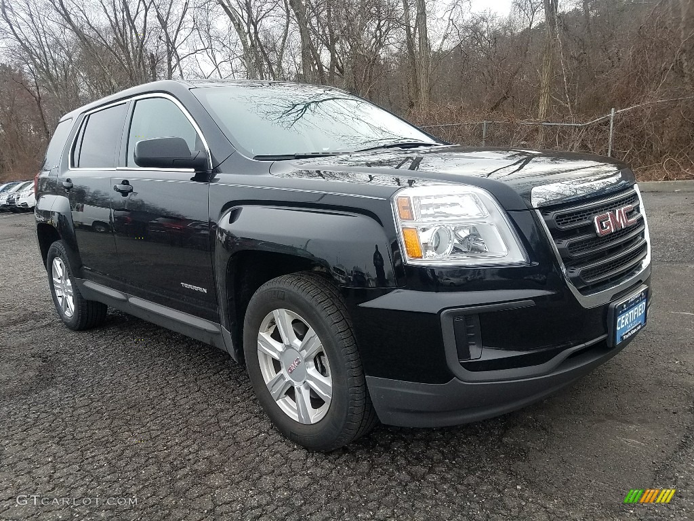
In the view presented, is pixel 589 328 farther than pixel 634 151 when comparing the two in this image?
No

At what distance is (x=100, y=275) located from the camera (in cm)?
373

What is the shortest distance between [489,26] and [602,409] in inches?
809

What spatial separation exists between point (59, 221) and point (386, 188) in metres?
3.22

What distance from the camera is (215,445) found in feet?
8.09

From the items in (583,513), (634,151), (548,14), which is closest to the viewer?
(583,513)

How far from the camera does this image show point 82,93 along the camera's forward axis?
34125 millimetres

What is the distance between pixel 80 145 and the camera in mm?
4094

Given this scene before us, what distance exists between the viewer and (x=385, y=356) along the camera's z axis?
198 cm

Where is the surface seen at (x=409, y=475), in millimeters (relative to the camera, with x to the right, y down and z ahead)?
(260, 891, 2150)

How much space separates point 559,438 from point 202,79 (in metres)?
3.00

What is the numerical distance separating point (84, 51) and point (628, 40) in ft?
84.3

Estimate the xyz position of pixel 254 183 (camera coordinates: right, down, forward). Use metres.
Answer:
(-0.43, -0.36, 2.43)

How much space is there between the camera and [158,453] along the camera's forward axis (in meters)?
2.43

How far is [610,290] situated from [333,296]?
1131mm

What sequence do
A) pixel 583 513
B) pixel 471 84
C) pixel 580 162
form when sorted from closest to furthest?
1. pixel 583 513
2. pixel 580 162
3. pixel 471 84

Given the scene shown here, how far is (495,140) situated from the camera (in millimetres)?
13500

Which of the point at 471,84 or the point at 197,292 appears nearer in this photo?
the point at 197,292

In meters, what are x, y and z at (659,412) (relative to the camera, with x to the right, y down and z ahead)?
(1.48, 0.72, 2.46)

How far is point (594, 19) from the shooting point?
54.1 feet

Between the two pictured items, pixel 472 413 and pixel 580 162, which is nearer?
pixel 472 413

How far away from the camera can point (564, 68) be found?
15.5m

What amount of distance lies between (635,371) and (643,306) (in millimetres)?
706
